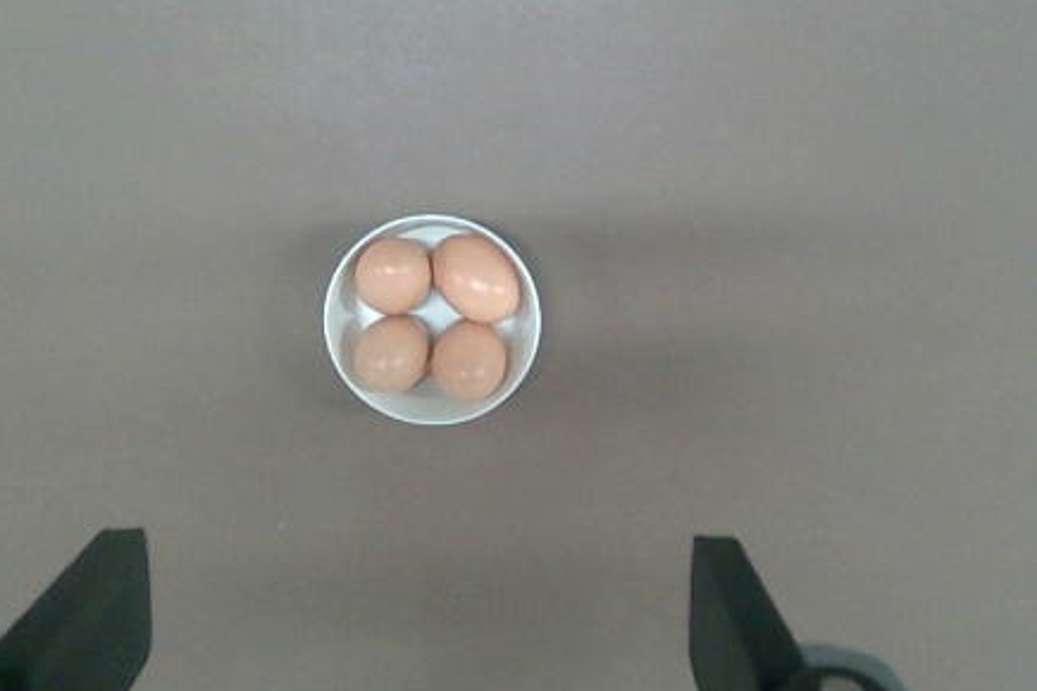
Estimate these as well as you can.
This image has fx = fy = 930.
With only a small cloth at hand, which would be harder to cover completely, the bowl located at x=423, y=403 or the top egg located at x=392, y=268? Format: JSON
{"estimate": "the bowl"}

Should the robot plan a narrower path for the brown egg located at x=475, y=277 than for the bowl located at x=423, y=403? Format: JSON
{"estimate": "yes"}

